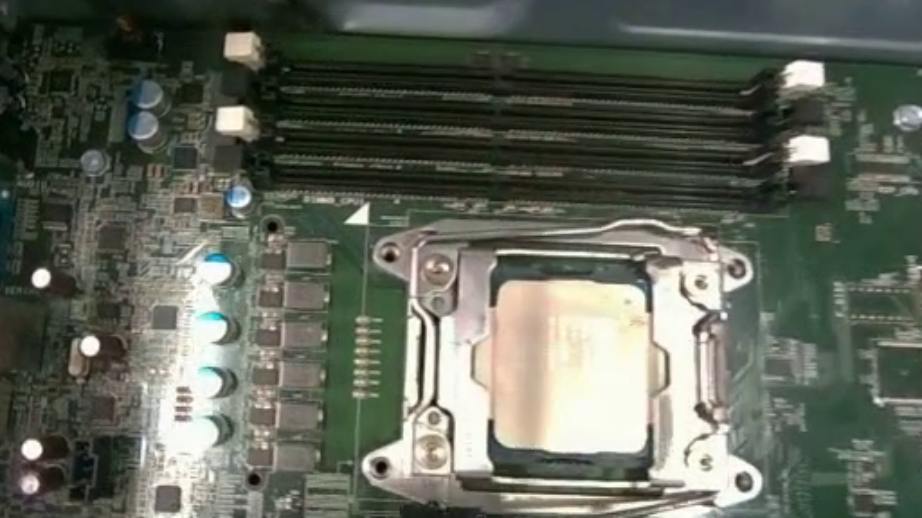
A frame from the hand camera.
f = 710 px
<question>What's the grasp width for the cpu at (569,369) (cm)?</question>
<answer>Around 4 cm.</answer>
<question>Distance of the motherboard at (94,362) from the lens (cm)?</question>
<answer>Around 19 cm.</answer>
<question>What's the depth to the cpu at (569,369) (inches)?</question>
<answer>Around 7 in.</answer>
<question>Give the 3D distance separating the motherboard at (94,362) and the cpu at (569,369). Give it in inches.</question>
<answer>Around 5 in.</answer>
